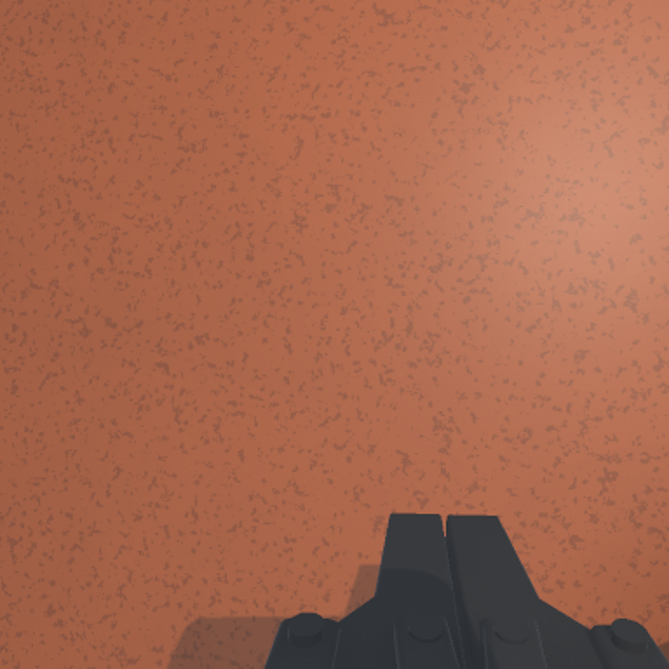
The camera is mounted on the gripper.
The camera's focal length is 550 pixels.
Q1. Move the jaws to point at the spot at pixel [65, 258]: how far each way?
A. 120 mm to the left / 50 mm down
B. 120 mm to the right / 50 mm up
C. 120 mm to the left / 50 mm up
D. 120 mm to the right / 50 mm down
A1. C

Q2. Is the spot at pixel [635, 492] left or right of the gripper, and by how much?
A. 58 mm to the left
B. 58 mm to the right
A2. B

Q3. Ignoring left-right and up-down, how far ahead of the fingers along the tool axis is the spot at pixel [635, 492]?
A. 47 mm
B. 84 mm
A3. A

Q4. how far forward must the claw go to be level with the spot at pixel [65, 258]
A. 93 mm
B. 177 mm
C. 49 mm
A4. A

